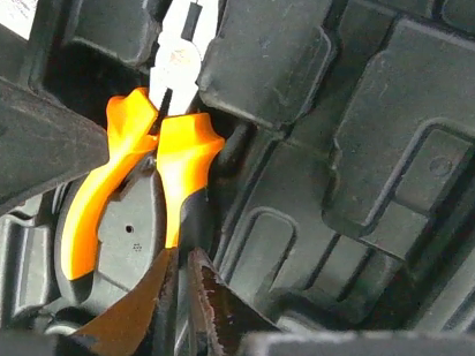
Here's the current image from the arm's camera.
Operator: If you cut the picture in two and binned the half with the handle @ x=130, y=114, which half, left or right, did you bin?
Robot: Left.
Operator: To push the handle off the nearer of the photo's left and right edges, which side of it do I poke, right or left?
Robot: Right.
